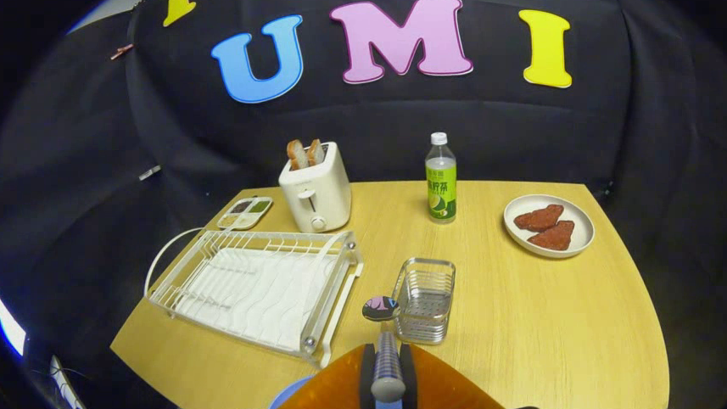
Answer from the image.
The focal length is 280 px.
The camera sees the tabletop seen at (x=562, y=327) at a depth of 29.1 cm.
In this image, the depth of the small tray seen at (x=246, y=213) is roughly 77.7 cm.
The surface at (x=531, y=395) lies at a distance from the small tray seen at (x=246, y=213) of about 82.7 cm.
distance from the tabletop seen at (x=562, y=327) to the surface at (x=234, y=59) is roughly 112.7 cm
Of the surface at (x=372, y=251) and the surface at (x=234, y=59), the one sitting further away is the surface at (x=234, y=59).
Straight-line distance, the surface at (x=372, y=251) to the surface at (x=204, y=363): 42.3 cm.
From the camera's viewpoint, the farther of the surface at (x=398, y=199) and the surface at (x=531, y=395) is the surface at (x=398, y=199).
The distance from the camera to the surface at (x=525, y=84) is 62.8 cm.
